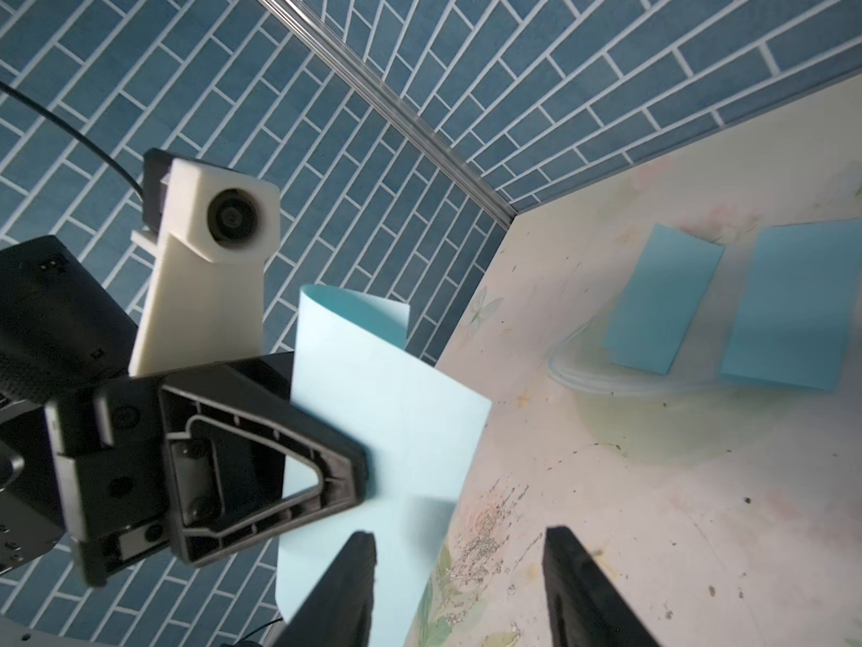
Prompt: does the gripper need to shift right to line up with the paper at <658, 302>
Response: Yep.

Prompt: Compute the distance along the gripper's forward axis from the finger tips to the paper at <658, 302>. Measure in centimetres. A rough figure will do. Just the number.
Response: 24

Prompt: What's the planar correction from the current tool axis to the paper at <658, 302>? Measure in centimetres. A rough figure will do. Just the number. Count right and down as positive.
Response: [18, 3]

